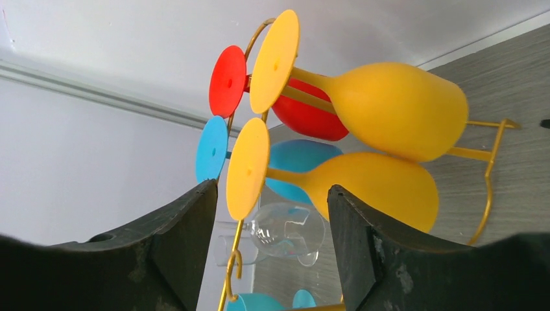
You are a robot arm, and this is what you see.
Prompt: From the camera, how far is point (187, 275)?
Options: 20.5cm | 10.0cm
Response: 10.0cm

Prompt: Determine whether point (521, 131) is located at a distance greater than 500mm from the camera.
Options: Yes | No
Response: No

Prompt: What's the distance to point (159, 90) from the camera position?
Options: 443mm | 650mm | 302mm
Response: 650mm

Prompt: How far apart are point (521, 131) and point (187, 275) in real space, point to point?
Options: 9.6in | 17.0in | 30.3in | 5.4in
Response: 17.0in

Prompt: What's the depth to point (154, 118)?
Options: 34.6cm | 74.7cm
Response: 74.7cm

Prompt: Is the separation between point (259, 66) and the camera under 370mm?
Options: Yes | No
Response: Yes

